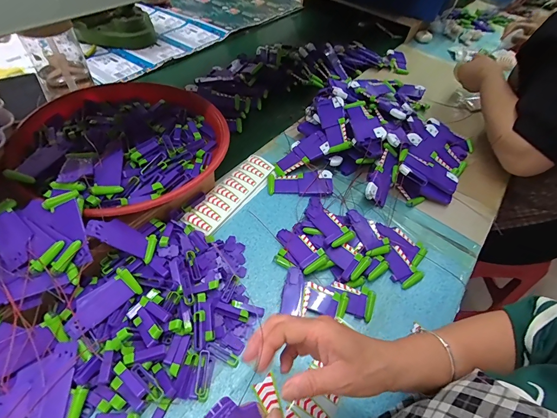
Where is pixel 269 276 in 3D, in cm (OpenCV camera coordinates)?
(-1.4, 10.2, 46.8)

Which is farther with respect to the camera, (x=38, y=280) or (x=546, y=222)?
(x=546, y=222)

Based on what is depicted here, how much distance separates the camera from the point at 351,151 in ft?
1.917

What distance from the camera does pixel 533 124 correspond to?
57.7cm

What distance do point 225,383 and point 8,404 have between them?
0.219m

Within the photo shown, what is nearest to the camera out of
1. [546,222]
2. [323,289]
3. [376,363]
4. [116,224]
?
[376,363]

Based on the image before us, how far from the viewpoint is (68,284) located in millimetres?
358

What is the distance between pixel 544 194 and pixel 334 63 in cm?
57.5

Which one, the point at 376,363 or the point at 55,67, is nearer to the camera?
the point at 376,363

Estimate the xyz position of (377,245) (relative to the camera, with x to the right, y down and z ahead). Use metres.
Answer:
(0.157, 0.057, 0.492)

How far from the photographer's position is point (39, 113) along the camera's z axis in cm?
52.0

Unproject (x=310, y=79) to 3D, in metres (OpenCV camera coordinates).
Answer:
(0.079, -0.322, 0.778)

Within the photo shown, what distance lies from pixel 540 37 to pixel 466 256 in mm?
405

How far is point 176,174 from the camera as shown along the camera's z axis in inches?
18.05

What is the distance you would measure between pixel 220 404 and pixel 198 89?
24.95 inches

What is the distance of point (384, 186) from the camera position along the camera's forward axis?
578 mm

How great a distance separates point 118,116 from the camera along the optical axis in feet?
1.733

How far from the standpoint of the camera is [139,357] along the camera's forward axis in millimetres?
351

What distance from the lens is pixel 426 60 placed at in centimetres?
106.1

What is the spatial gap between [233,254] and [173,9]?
3.342ft

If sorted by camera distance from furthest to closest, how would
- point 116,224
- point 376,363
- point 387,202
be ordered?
point 387,202 → point 116,224 → point 376,363

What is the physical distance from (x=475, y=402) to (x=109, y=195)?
461 mm

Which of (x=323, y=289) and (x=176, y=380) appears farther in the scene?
(x=323, y=289)
